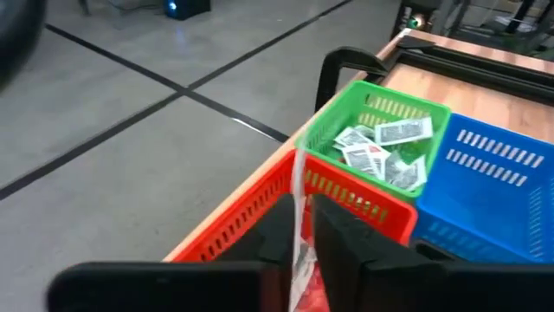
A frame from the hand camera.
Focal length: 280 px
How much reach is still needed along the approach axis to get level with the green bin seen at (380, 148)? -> ~20.6 cm
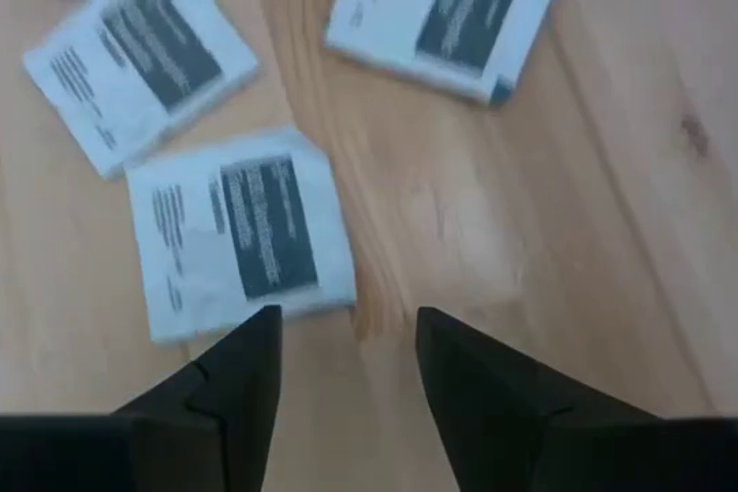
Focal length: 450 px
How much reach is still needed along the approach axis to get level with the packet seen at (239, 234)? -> ~1.8 cm
